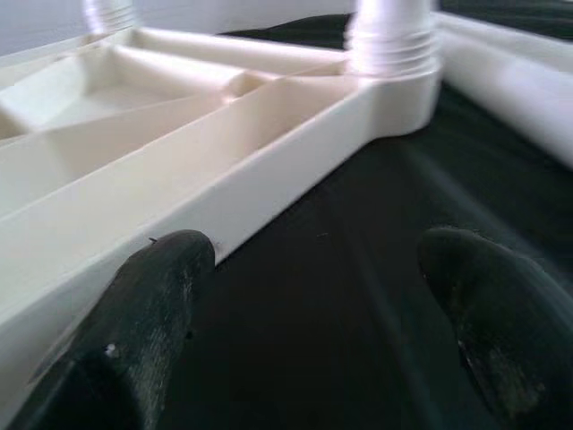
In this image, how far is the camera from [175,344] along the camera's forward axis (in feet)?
0.229

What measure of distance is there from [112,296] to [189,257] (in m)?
0.022

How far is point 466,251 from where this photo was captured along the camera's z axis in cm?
7.9

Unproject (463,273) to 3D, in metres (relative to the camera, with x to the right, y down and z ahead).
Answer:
(0.038, 0.013, 0.076)

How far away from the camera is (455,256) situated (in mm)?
81

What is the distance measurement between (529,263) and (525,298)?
1.6 cm

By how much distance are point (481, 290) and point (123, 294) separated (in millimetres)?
68

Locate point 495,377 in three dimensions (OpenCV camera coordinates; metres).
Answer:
(0.040, 0.031, 0.067)

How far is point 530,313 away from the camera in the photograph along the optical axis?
2.66 inches

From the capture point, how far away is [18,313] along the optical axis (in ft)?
0.311

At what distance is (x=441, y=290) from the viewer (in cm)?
9.0

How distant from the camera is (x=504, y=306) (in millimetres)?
66

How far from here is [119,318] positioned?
0.062 metres

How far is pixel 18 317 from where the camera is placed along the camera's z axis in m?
0.094

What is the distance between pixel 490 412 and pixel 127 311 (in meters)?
0.094

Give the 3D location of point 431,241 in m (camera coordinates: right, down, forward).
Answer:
(0.039, 0.008, 0.095)

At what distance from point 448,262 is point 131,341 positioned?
69 mm
